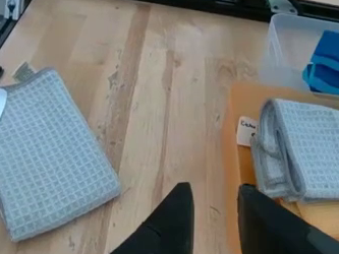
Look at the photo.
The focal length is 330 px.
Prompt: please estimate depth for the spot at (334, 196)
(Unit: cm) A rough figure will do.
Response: Roughly 29 cm.

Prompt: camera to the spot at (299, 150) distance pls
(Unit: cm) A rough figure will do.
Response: Roughly 31 cm.

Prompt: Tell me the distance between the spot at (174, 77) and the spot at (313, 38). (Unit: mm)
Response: Roughly 215 mm.

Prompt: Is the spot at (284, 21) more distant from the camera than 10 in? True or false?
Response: True.

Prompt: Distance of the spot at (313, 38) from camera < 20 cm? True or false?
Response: False.

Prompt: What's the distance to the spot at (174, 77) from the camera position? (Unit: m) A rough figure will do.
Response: Roughly 0.46 m.

